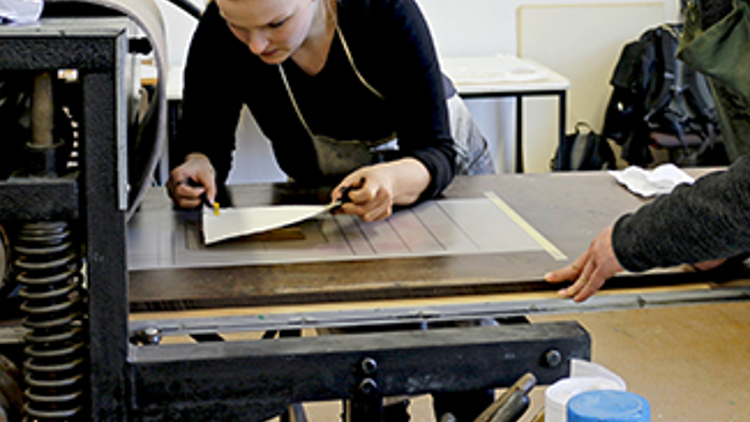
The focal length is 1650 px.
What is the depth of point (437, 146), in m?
3.021
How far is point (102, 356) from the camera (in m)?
2.201
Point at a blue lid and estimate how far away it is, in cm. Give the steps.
Location: (608, 418)
Edges: (566, 416), (651, 418)
Apparent span = sqrt((651 - 566)^2 + (418 - 416)^2) = 85 px
Physical span ≈ 10.4 cm
Depth = focal length * physical span / apparent span = 1650 * 10.4 / 85 = 201.9 cm
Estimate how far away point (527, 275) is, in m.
2.546
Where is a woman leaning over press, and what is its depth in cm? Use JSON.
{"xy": [317, 74], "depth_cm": 311.6}
